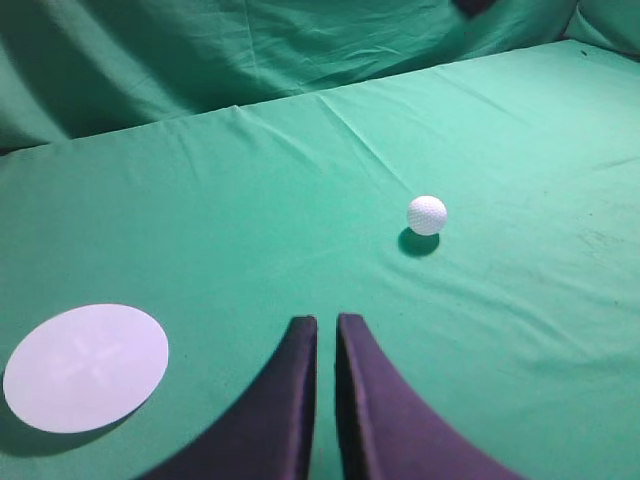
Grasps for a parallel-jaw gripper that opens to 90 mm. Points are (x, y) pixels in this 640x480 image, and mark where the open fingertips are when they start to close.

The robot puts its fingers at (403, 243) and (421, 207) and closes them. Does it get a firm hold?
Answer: Yes

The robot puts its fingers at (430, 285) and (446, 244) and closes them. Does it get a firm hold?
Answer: No

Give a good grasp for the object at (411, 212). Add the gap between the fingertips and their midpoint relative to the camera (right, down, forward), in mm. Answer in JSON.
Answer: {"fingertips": [[385, 221], [465, 237]], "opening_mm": 81, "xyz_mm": [106, 5, 500]}

